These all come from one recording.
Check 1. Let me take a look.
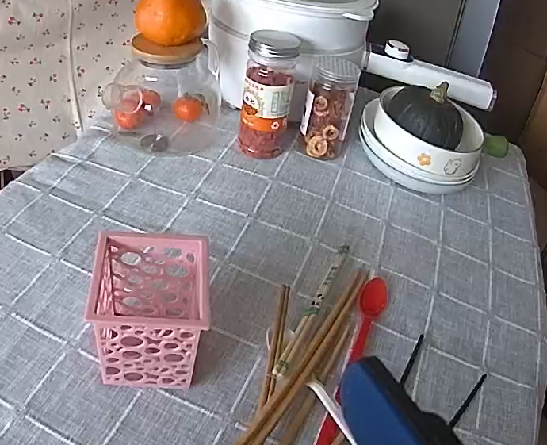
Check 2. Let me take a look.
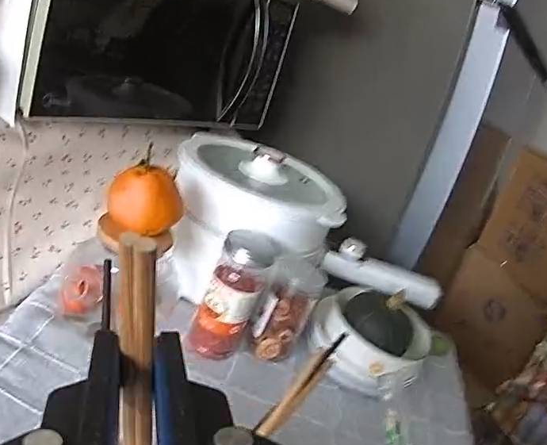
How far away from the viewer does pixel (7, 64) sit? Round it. 21 in
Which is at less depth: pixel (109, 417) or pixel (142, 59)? pixel (109, 417)
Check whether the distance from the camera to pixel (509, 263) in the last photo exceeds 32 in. yes
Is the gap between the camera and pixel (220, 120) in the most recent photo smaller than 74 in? yes
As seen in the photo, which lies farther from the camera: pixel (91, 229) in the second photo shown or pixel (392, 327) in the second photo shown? pixel (91, 229) in the second photo shown
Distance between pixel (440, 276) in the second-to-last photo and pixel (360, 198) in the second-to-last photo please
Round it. 5 in
